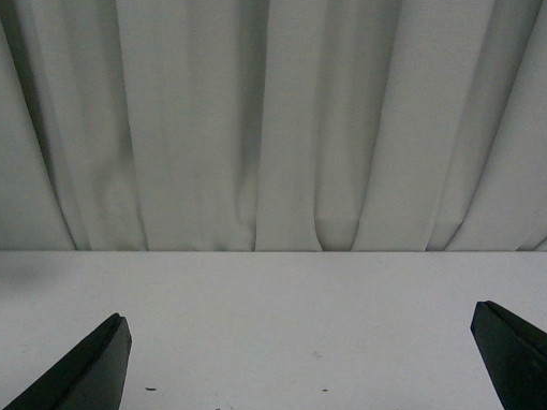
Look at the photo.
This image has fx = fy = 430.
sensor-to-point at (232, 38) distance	41.7 centimetres
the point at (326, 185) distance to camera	51.2 centimetres
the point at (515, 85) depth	46.4 centimetres
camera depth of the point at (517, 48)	45.4 centimetres
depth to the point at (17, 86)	44.0 centimetres
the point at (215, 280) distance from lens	52.0 centimetres
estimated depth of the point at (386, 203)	51.9 centimetres
